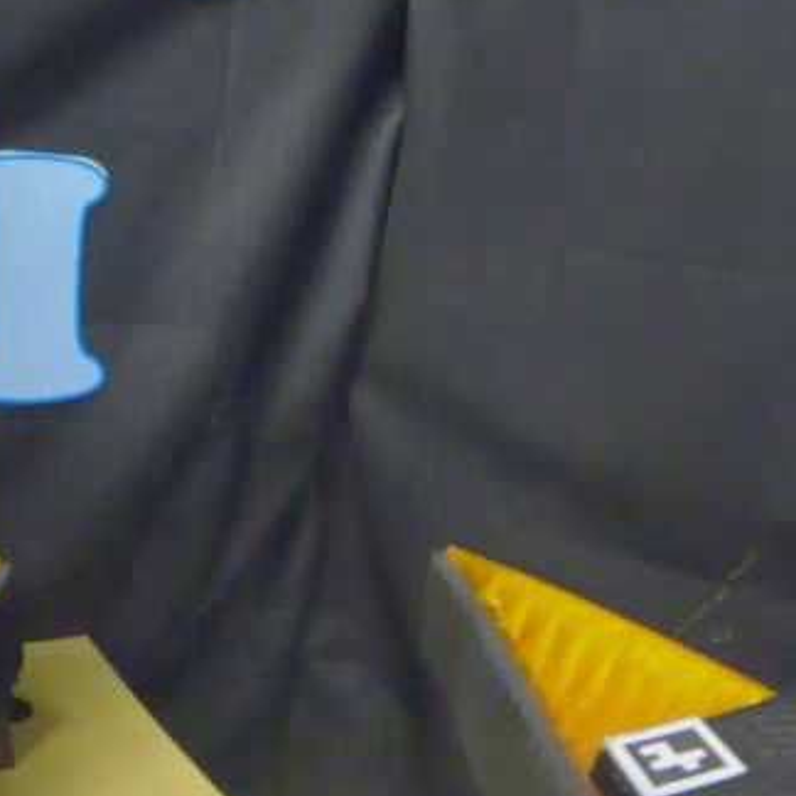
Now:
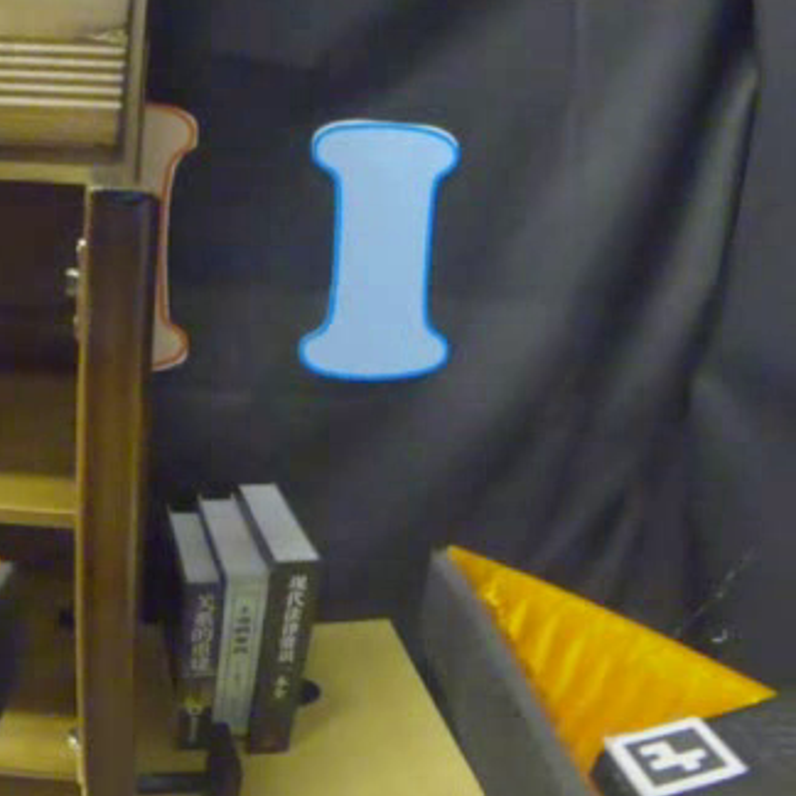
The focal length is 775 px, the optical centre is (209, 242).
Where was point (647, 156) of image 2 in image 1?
[293, 182]
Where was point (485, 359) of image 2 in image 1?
[140, 381]
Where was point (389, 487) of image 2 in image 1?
[56, 506]
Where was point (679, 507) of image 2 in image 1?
[355, 511]
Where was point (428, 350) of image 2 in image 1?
[83, 373]
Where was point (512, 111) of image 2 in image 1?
[161, 142]
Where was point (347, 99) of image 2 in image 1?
out of view
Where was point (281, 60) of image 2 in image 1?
out of view
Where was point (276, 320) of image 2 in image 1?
out of view
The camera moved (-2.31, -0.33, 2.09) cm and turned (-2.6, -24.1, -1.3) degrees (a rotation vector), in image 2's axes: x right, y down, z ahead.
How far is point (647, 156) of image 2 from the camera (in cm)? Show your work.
Match in image 1: (293, 182)
Lens distortion: too large to triangulate
Estimated depth ≈ 72.9 cm
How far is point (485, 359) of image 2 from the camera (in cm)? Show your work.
Match in image 1: (140, 381)
Lens distortion: too large to triangulate
Estimated depth ≈ 76.5 cm
